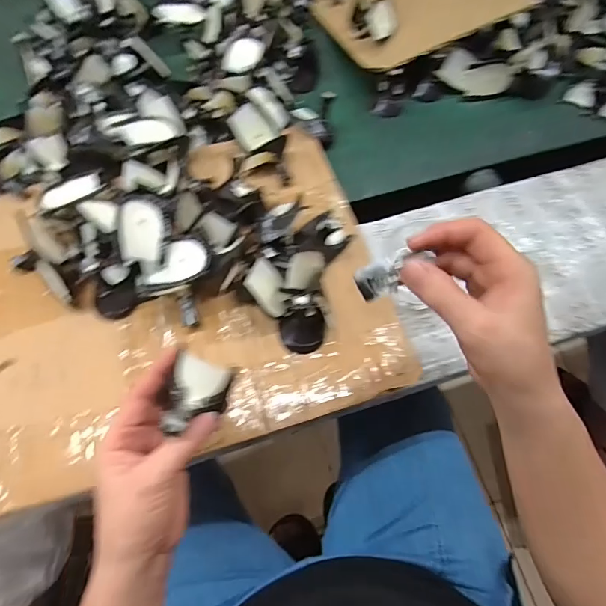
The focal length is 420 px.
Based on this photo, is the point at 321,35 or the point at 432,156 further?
the point at 321,35

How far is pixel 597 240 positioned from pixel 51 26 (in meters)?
0.77

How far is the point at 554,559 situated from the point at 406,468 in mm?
207

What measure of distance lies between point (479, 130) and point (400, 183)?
0.15 metres

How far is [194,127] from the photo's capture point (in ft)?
1.82

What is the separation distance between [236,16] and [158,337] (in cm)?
47.2

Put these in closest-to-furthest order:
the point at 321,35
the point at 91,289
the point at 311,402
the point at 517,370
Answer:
1. the point at 517,370
2. the point at 311,402
3. the point at 91,289
4. the point at 321,35

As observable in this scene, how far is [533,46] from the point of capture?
58.4cm

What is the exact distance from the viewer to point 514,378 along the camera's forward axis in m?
0.26

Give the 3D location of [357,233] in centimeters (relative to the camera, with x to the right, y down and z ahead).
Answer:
(6.4, -8.0, 48.1)

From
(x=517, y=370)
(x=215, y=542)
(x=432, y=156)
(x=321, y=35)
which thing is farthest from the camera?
(x=321, y=35)

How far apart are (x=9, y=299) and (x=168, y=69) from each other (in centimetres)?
38.8

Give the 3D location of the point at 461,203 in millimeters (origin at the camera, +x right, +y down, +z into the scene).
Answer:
(196, -123, 516)

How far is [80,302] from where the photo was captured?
44.2 cm

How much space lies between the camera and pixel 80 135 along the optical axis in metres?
0.50

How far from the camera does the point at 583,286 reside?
0.47 meters

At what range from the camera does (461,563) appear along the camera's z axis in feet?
1.42

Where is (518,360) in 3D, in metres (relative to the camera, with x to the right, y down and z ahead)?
(0.131, 0.035, 0.253)

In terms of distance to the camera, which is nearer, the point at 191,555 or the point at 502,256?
the point at 502,256

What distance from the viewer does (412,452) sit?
20.15 inches

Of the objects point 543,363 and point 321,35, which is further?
point 321,35

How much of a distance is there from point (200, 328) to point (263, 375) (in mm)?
85

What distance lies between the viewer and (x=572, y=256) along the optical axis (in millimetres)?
474
